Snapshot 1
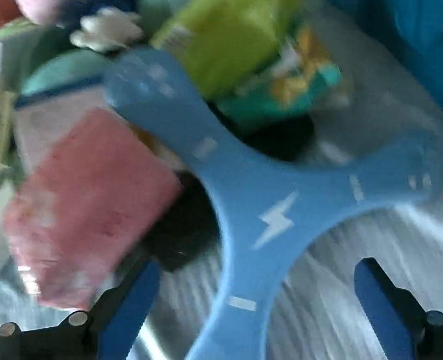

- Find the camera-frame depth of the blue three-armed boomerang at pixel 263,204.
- ~16.4 cm.
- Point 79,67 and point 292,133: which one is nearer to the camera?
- Point 292,133.
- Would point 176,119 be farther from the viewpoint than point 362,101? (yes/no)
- No.
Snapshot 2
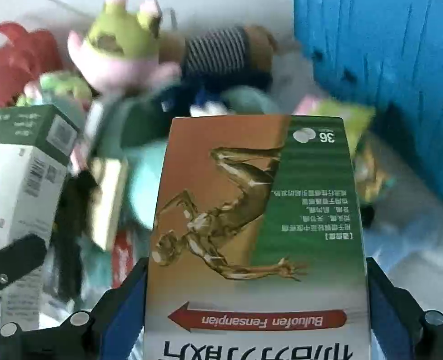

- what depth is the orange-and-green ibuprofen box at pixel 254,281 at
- ~9.4 cm.
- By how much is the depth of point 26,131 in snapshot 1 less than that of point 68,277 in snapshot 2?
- 9.3 cm.
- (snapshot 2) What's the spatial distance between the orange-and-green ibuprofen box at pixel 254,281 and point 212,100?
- ~31.3 cm.
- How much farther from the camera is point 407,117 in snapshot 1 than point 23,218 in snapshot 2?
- 7.8 cm.
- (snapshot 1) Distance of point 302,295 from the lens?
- ~15.9 cm.
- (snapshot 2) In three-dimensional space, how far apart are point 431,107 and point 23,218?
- ~41.0 cm.
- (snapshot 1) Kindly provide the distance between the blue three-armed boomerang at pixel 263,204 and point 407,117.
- ~16.2 cm.
